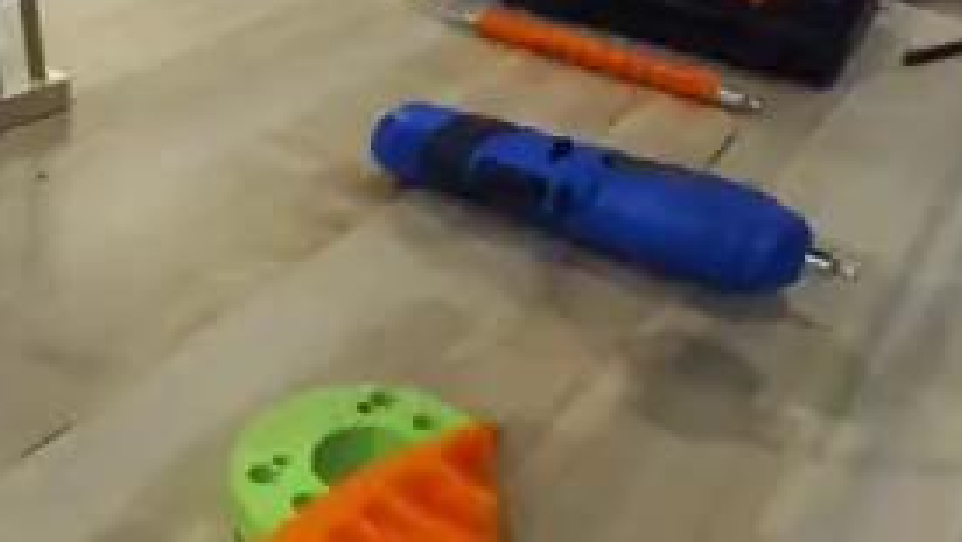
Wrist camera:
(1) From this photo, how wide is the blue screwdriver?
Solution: 4.4 cm
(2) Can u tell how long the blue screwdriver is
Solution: 23.1 cm
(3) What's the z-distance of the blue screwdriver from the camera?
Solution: 54.1 cm
